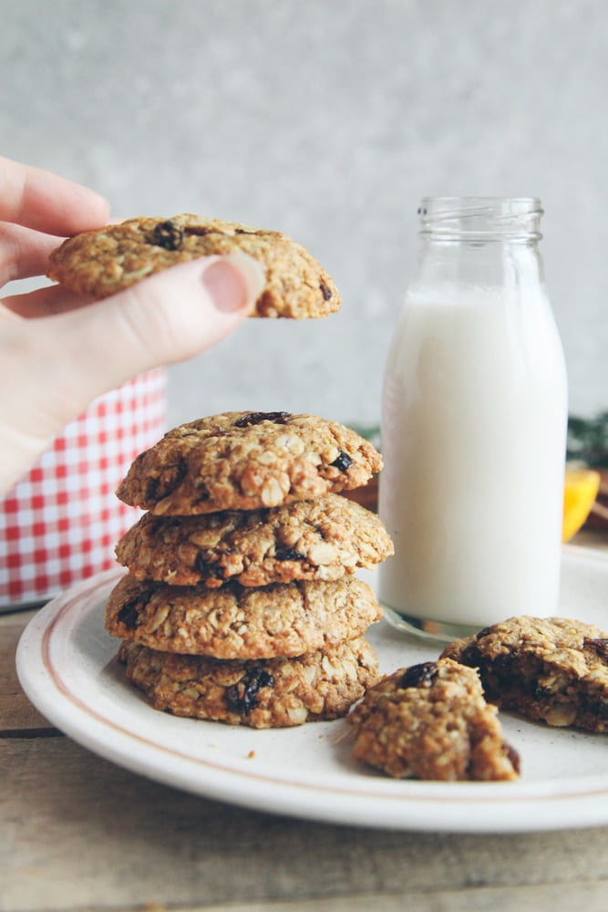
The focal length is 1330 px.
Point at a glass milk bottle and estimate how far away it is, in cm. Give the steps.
Pixel: (473, 427)
Endpoints: (466, 631), (484, 201)
Size in the image = √((484 - 466)² + (631 - 201)²) = 430 px
Real size ≈ 14.4 cm
Distance = focal length × real size / size in the image = 1330 × 14.4 / 430 = 44.5 cm
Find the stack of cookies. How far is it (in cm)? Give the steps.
Pixel: (251, 571)
Endpoints: (237, 724), (264, 412)
Size in the image = √((264 - 237)² + (724 - 412)²) = 313 px
Real size ≈ 8.9 cm
Distance = focal length × real size / size in the image = 1330 × 8.9 / 313 = 37.8 cm
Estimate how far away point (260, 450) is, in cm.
36.7
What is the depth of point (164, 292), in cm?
32.5
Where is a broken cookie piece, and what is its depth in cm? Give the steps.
Pixel: (432, 726)
Endpoints: (355, 708), (516, 751)
Size in the image = √((516 - 355)² + (751 - 708)²) = 167 px
Real size ≈ 4.3 cm
Distance = focal length × real size / size in the image = 1330 × 4.3 / 167 = 34.2 cm
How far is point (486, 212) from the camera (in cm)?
44.0
